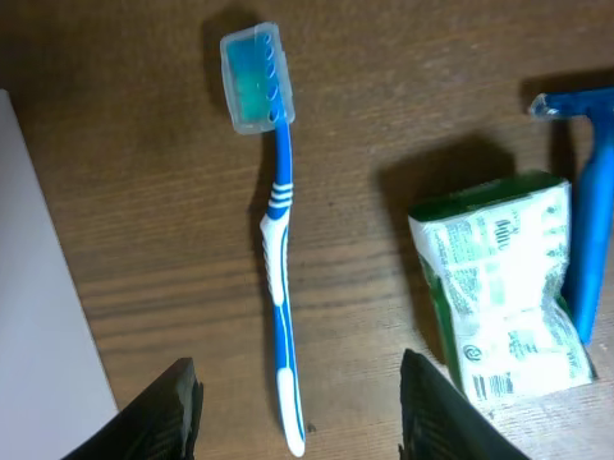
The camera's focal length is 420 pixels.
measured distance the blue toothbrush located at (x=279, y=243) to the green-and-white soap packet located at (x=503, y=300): 8.9cm
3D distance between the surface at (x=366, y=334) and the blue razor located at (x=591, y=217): 10.5cm
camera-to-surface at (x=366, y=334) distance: 19.5cm
